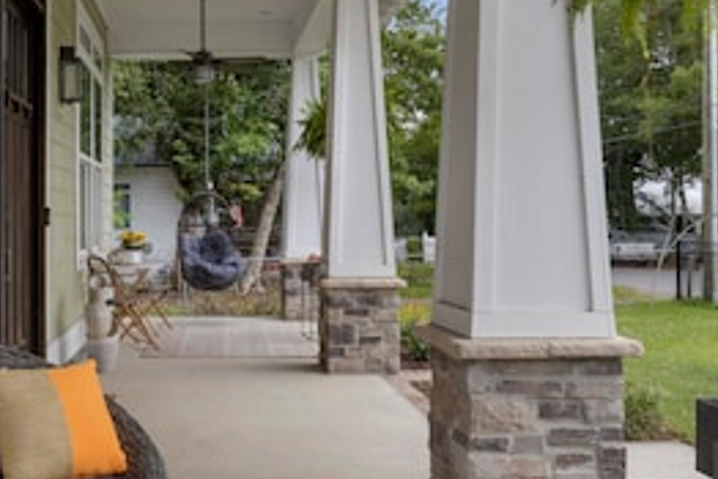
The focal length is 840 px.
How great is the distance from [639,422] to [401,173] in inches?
402

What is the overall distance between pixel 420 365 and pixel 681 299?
897 cm

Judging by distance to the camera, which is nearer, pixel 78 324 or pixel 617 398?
pixel 617 398

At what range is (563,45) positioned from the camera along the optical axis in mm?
3179

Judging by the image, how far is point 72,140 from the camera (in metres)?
6.54

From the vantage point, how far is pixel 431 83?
520 inches

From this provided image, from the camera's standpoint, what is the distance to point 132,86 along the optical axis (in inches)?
594

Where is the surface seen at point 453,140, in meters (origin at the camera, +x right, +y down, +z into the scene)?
(0.34, -0.38, 3.39)

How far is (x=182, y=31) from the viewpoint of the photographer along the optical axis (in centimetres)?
959

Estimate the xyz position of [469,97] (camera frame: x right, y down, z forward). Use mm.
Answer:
(377, -521, 3234)

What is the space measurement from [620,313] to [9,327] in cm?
999

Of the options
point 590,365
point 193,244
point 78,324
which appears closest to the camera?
point 590,365

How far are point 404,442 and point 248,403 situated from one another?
4.09ft

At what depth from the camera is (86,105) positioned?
24.5 ft

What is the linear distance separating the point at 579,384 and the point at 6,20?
368cm

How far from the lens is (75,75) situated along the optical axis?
6112mm

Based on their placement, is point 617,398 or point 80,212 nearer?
point 617,398

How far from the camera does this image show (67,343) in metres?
6.25

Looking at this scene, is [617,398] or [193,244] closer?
[617,398]

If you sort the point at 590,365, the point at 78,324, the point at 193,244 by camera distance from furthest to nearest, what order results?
the point at 193,244
the point at 78,324
the point at 590,365

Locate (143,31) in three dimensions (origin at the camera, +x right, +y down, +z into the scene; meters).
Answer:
(-2.49, -2.40, 9.43)

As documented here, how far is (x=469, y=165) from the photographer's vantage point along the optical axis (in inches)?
126

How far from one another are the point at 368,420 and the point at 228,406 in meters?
0.90
